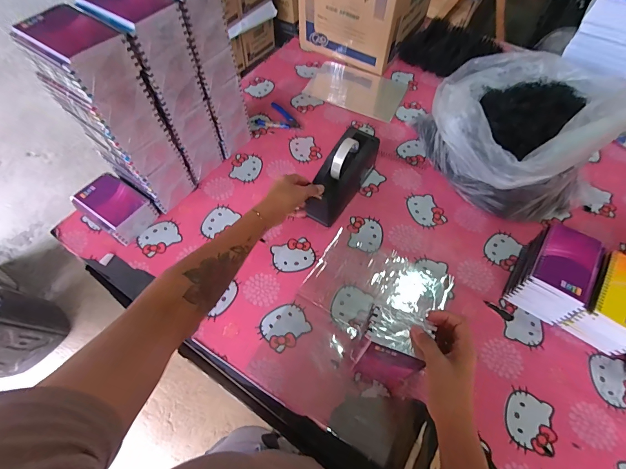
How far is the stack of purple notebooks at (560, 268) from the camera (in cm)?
56.7
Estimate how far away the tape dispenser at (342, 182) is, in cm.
67.8
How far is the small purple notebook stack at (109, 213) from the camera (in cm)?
65.2
